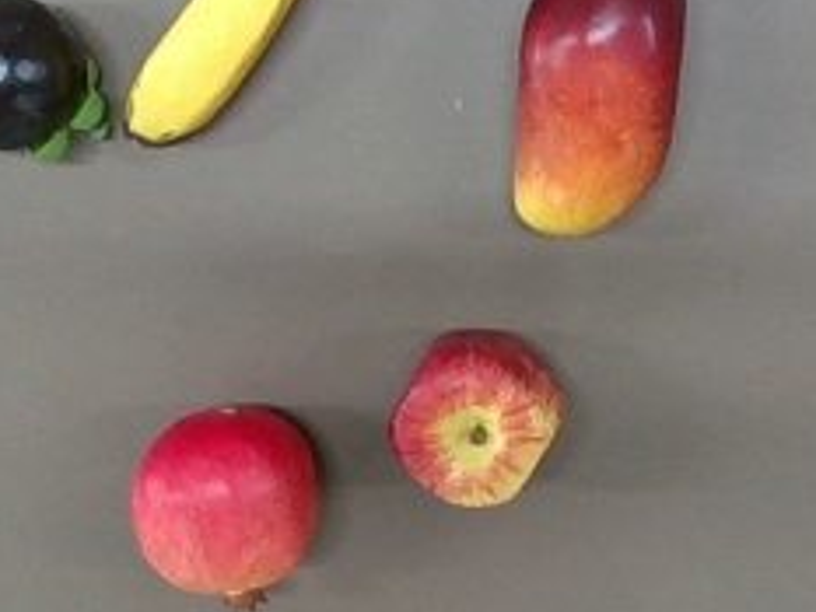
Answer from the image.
Q1. From this photo, how wide is the apple at column 478, row 410? Round it.
A1. About 0.06 meters across.

Q2. What's the distance from my viewpoint to the banana at column 204, row 57? Round it.
A2. About 0.54 meters.

Q3. camera to the elongated red fruit at column 600, row 33 distance pls
Round it.
A3. Around 0.51 meters.

